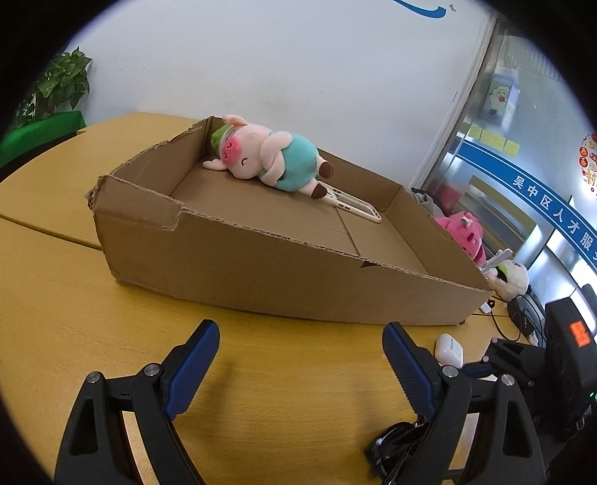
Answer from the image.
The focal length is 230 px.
- cream phone case in frame: yep
- pixel (255,241) vs pixel (401,396) nearer camera: pixel (255,241)
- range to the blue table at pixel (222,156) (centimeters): blue table not visible
- pixel of the pink plush pig: (269,156)
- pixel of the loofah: loofah not visible
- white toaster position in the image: can't see any white toaster
